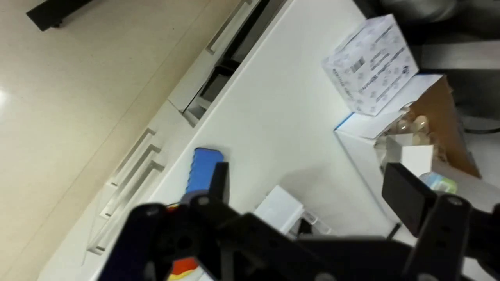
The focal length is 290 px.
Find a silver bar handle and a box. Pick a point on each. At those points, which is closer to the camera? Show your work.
Silver bar handle: pixel (211, 51), depth ~ 101.2 cm
Box: pixel (370, 67), depth ~ 56.9 cm
Comparison: 56.9 < 101.2
Answer: box
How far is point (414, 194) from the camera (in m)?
0.129
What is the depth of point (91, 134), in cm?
127.7
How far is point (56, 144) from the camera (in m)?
1.240
